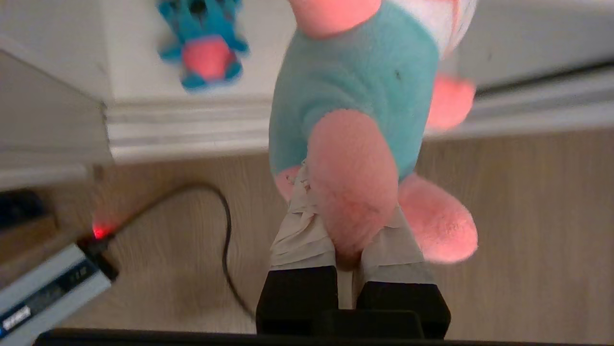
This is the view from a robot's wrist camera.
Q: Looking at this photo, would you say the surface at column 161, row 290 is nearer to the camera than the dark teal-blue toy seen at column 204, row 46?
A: no
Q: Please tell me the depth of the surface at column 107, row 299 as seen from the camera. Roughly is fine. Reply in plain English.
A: In camera coordinates, the surface at column 107, row 299 has a depth of 645 mm.
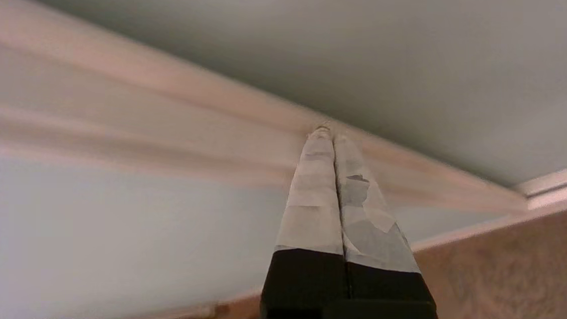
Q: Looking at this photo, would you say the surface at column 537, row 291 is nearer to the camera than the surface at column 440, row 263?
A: yes
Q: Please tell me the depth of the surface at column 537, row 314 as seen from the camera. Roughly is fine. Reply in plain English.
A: In camera coordinates, the surface at column 537, row 314 has a depth of 543 mm.
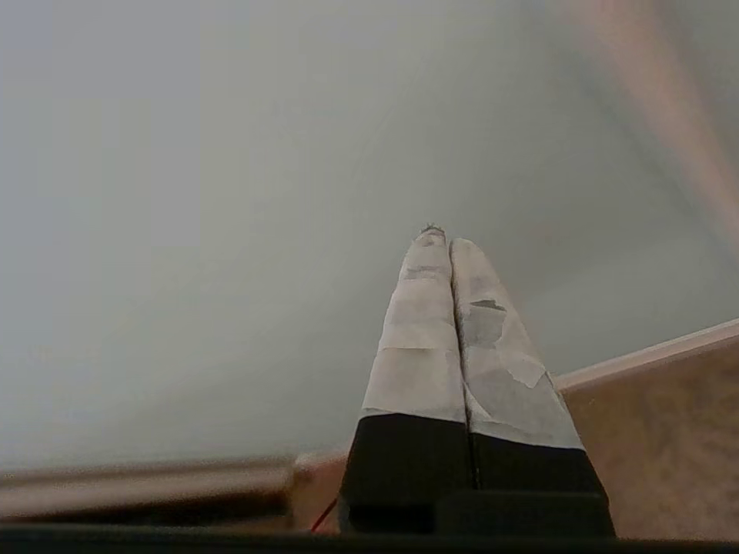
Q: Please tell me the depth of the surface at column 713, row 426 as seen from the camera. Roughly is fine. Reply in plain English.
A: In camera coordinates, the surface at column 713, row 426 has a depth of 644 mm.
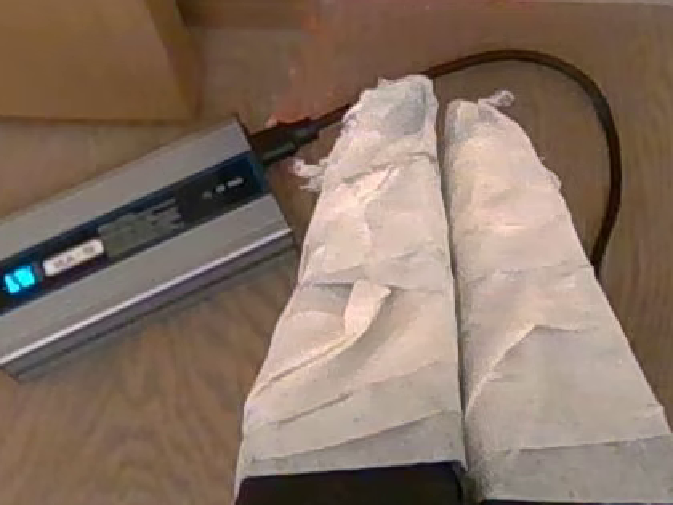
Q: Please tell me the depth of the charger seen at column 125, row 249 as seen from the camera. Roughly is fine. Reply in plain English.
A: In camera coordinates, the charger seen at column 125, row 249 has a depth of 750 mm.
